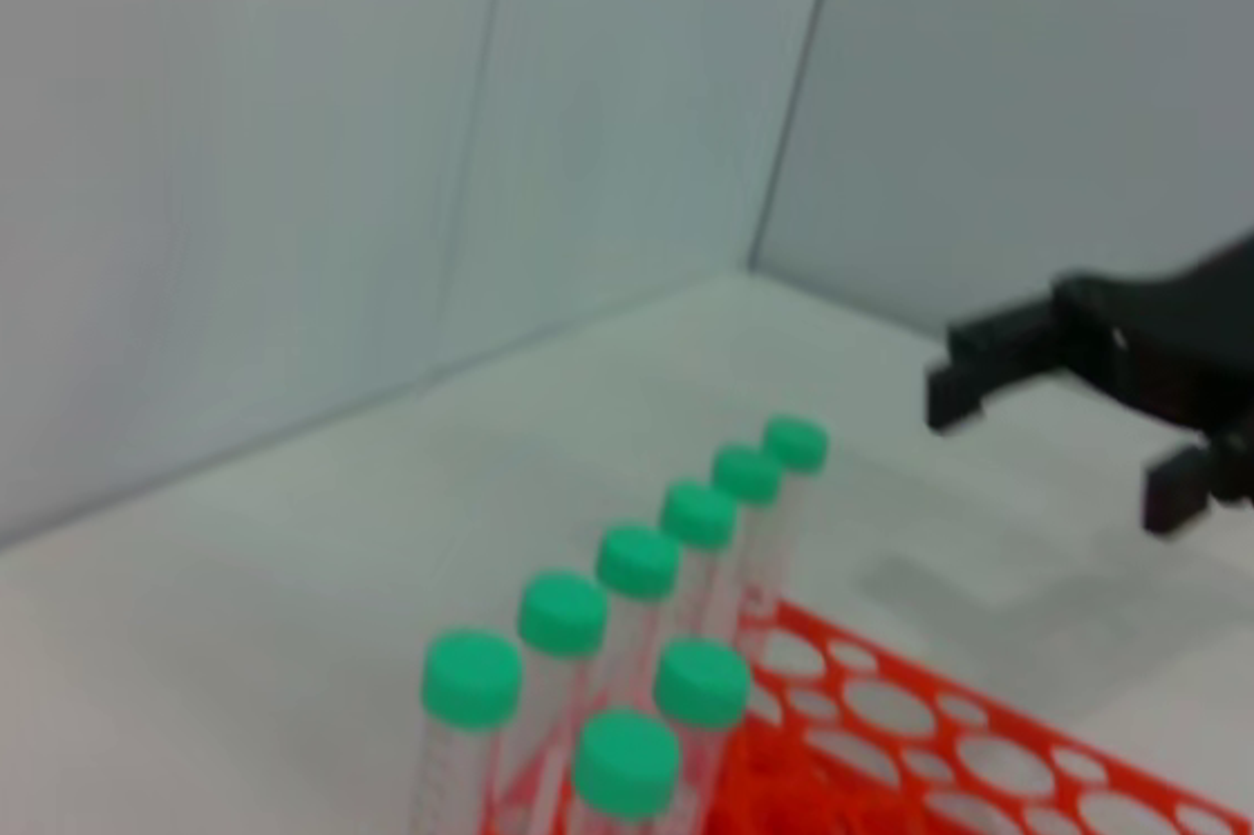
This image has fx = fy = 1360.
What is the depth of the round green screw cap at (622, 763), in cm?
25.9
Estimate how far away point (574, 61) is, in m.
0.702
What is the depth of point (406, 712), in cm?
43.3
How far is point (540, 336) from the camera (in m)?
0.773
